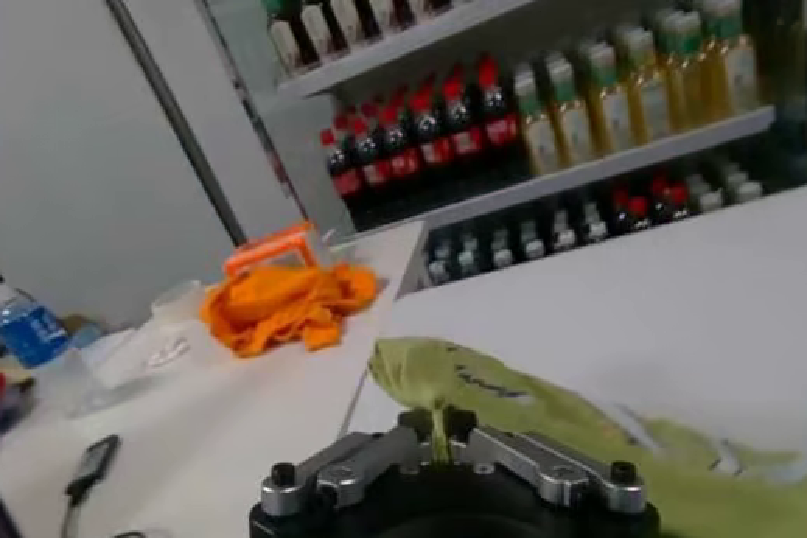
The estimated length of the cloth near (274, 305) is 0.236 metres.
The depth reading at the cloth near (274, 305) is 0.712 metres.
